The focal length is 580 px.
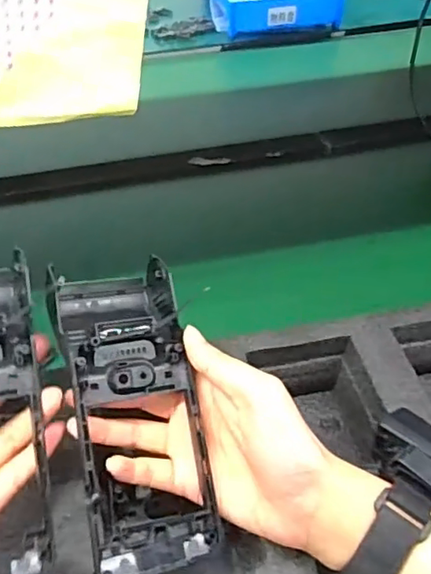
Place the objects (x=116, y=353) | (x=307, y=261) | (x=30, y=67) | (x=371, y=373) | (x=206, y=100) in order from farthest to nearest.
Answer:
(x=206, y=100)
(x=307, y=261)
(x=371, y=373)
(x=116, y=353)
(x=30, y=67)

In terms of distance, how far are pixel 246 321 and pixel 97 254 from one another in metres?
0.214

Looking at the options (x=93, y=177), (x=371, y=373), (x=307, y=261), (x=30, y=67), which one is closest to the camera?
(x=30, y=67)

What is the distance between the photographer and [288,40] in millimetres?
1044

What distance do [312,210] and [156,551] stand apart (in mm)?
558

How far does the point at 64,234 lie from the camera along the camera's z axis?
0.718 meters

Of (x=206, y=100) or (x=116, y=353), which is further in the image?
(x=206, y=100)

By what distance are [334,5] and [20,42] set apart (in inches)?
33.98

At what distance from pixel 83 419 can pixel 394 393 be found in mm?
220

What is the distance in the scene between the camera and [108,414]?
36.1 centimetres

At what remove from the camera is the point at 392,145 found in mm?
776

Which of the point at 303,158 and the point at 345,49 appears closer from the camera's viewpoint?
the point at 303,158

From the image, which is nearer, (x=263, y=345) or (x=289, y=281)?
(x=263, y=345)

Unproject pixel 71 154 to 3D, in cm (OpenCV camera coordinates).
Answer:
(-25.4, -23.4, 99.9)

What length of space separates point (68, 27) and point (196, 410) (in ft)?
0.744

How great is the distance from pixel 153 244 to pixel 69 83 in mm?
438

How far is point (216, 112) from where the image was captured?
3.342 ft

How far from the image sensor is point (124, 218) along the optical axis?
0.737 meters

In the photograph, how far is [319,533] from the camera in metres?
0.326

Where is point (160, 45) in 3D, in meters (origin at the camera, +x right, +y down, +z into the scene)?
(-0.098, -0.435, 1.020)

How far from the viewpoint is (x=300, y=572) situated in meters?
0.344

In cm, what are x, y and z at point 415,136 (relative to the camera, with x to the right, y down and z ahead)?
(26.2, -19.9, 77.1)

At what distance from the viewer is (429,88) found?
820mm
